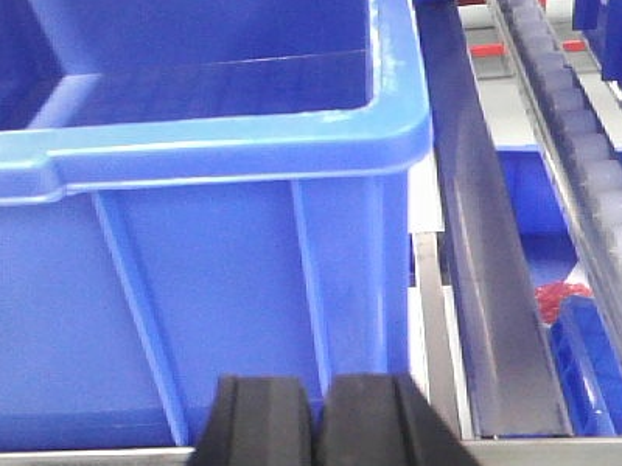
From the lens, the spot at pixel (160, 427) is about 13.0 in away.
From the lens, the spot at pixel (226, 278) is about 11.0 in away.
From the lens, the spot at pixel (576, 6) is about 24.7 in away.
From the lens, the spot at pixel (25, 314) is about 11.4 in away.
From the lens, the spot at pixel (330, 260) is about 10.6 in away.
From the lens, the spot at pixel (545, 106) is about 23.7 in away.
